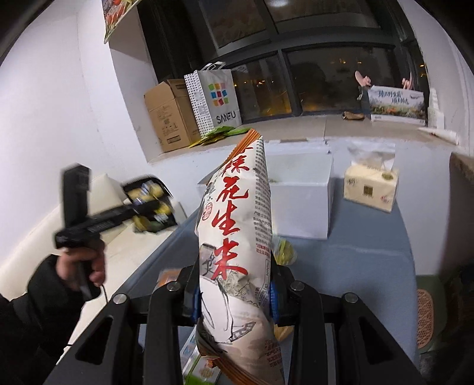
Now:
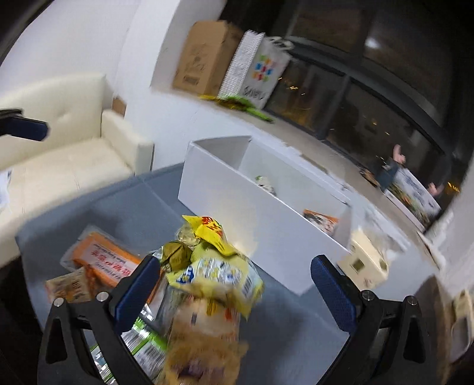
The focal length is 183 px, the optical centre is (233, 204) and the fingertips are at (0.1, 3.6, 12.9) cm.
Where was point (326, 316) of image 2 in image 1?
[359, 243]
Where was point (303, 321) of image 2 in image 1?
[338, 255]
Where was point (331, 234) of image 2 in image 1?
[328, 181]
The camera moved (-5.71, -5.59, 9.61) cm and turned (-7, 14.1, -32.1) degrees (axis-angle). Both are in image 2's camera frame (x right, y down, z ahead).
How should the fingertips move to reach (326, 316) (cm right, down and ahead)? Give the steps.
In image 1: (359, 243)
Lens distortion: too large to triangulate
Estimated depth ≈ 23.3 cm
Right of the camera ≈ 15.6 cm
Down from the camera ≈ 18.7 cm
From the fingertips = (right, down, depth) - fingertips = (15.6, 18.7, 23.3) - (0.1, 3.6, 12.9) = (15.5, 15.1, 10.4) cm
Is that point where the fingertips would close? no
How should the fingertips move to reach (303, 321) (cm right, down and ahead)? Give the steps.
In image 1: (338, 255)
Lens distortion: too large to triangulate
Estimated depth ≈ 22.0 cm
Right of the camera ≈ 10.6 cm
Down from the camera ≈ 17.6 cm
From the fingertips = (right, down, depth) - fingertips = (10.6, 17.6, 22.0) - (0.1, 3.6, 12.9) = (10.5, 14.0, 9.1) cm
Is that point where the fingertips would close? no
